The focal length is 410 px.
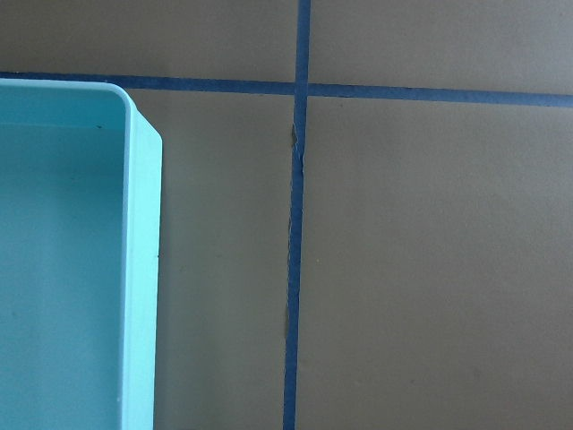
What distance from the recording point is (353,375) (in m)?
0.353

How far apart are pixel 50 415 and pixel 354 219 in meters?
0.300

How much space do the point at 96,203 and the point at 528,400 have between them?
40.5 centimetres

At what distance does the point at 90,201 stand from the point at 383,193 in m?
0.241

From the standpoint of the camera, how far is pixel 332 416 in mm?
353

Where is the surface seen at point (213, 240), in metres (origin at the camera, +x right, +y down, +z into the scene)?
(-0.062, 0.022, 0.344)

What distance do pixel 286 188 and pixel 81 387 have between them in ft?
0.776

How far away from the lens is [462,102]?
0.348 meters

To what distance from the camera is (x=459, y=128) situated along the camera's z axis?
1.145ft

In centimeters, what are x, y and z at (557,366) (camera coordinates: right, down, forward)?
(23.6, 13.4, 36.0)

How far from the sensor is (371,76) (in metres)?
0.345

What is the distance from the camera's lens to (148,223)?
0.967 ft

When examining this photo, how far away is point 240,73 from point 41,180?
18.3 cm

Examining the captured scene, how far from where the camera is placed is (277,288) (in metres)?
0.348

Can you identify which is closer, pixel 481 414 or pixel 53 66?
pixel 53 66

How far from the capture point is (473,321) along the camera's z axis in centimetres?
35.6

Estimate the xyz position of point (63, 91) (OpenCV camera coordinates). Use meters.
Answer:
(-0.131, -0.071, 0.241)

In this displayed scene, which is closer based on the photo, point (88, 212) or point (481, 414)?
point (88, 212)

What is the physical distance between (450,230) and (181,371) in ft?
0.841

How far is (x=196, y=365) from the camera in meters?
0.347
